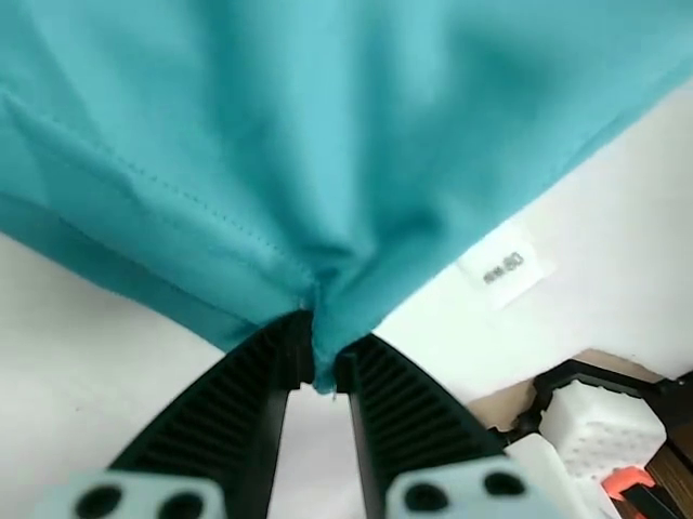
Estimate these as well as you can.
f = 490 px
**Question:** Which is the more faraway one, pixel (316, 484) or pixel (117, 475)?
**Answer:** Pixel (316, 484)

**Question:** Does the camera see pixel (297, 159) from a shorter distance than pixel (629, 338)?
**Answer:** Yes

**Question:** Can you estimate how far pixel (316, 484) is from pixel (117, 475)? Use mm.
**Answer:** 154 mm

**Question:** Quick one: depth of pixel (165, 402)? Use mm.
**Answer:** 153 mm

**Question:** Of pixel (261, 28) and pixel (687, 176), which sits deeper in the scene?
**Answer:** Pixel (687, 176)

